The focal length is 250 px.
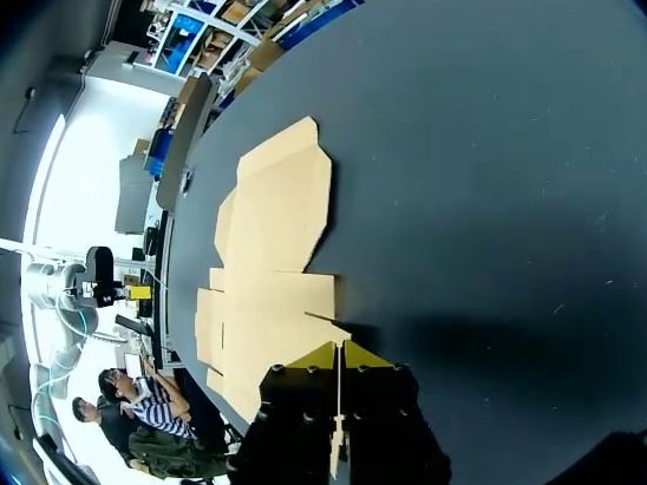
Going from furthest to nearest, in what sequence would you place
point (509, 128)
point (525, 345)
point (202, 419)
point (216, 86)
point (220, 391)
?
point (216, 86)
point (202, 419)
point (220, 391)
point (509, 128)
point (525, 345)

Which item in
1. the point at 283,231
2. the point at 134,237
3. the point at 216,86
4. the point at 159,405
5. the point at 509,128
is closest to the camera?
the point at 509,128

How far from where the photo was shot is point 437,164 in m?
0.157

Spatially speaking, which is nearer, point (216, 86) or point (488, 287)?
point (488, 287)

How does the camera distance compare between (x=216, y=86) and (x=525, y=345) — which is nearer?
(x=525, y=345)

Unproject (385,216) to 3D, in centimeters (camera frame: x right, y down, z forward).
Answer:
(4.6, -2.0, 18.2)

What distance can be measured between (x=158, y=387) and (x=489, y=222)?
1.883 m

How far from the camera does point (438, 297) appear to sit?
143 millimetres

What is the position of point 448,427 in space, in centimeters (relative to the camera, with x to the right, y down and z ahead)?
(8.1, 12.3, 11.5)

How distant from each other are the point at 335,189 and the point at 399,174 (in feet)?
0.213

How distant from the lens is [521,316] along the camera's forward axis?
10.3cm

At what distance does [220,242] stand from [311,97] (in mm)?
268

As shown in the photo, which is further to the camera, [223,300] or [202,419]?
[202,419]

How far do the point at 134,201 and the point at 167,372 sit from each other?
7.131 feet

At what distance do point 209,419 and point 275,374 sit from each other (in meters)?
1.806

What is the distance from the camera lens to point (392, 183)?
0.597 ft

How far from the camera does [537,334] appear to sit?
3.67 inches

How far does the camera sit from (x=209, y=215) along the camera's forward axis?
1.559 ft

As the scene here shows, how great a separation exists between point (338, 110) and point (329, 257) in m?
0.160

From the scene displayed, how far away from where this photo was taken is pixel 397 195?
0.583ft

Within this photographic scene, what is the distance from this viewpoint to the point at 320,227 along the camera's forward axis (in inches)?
8.90

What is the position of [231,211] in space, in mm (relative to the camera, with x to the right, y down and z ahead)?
(-149, -51, 386)

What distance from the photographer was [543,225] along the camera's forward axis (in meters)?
0.101
